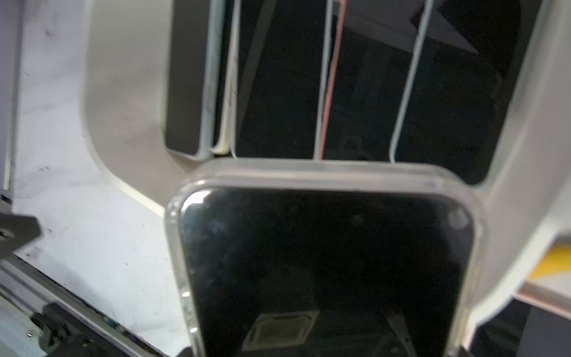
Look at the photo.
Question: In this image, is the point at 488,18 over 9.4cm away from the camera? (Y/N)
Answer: Y

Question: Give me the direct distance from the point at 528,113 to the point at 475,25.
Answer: around 6.7cm

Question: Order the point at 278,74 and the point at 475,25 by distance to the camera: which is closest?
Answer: the point at 475,25

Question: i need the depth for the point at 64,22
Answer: around 40.9cm

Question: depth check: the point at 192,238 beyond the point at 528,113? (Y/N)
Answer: N

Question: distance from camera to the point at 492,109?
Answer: around 19.1cm

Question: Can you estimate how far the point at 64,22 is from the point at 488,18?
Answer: around 47.5cm

